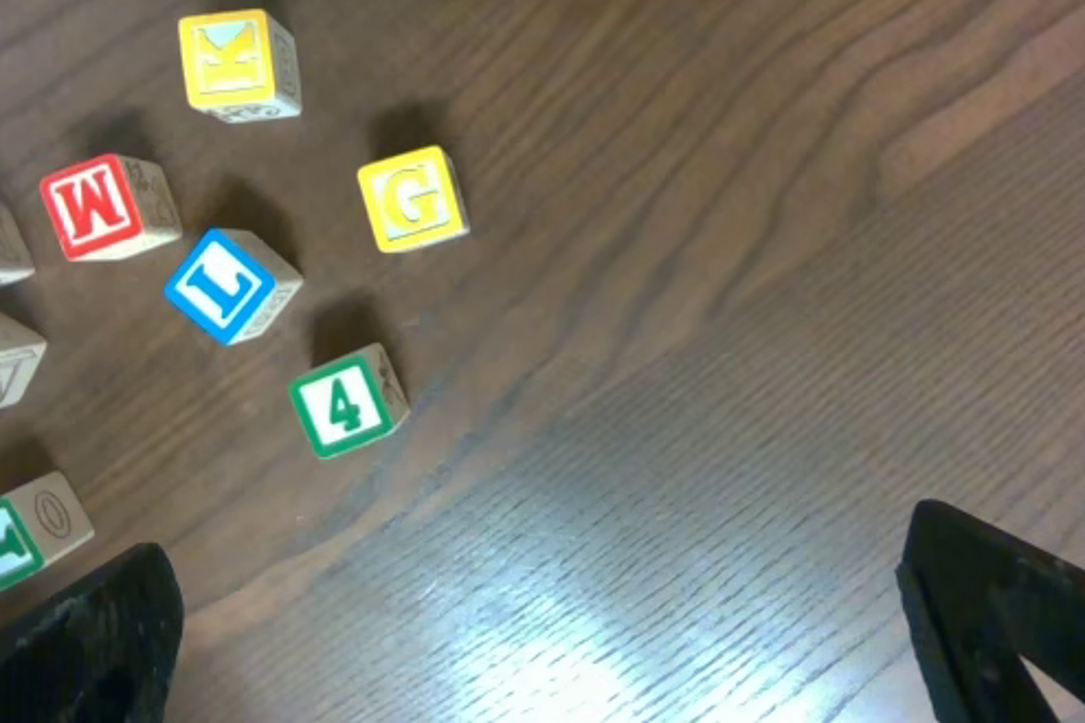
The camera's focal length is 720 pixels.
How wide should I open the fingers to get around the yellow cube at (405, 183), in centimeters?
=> 3.1 cm
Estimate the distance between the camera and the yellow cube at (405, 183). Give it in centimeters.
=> 24.3 cm
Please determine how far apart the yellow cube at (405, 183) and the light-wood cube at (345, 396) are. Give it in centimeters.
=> 7.7 cm
